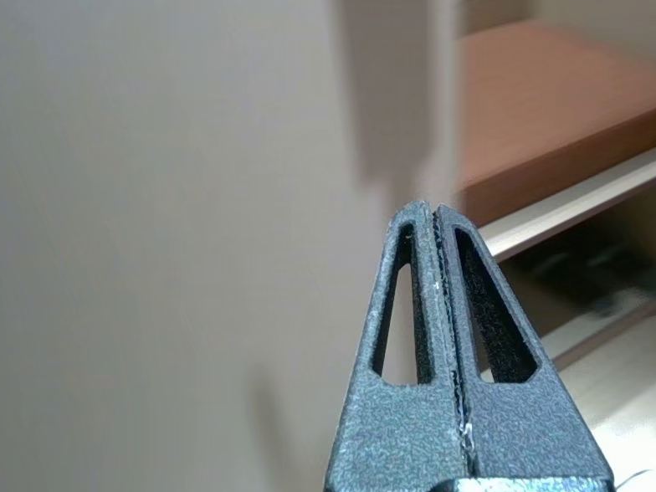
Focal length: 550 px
Camera-to-pixel [147, 325] range, in centimetres?
Around 41.0 cm

If I'm looking through this camera, how far away is pixel [304, 398], in centimetres?
Around 54.3 cm

I want to know how far pixel [484, 7] is from the camera. Give it in centimetres.
Around 108.3 cm

I want to know how far pixel [73, 211] is from the camera. Give it in centimetres.
Around 34.2 cm

Please tell me the depth of pixel [51, 405] as seen from the camera. Give it in centimetres.
Around 40.9 cm

Estimate depth: pixel [564, 30]. Give it in centimetres.
Around 101.9 cm

